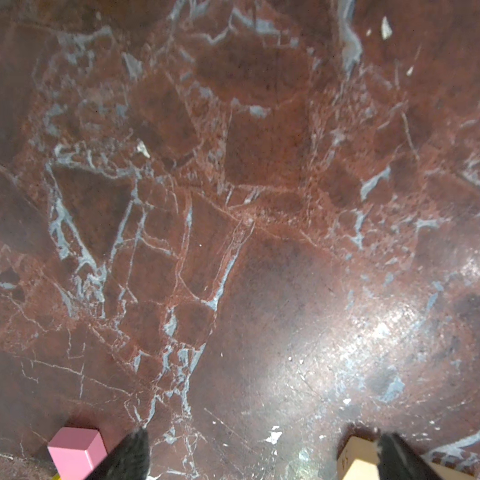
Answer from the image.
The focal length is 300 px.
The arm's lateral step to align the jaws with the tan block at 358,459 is 5.3 centimetres to the right.
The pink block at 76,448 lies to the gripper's left.
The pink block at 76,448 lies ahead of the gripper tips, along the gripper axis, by 6.8 centimetres.
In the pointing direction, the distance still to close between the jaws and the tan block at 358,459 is 4.6 centimetres.
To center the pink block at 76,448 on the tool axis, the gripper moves 12.6 centimetres to the left and 10.2 centimetres down.
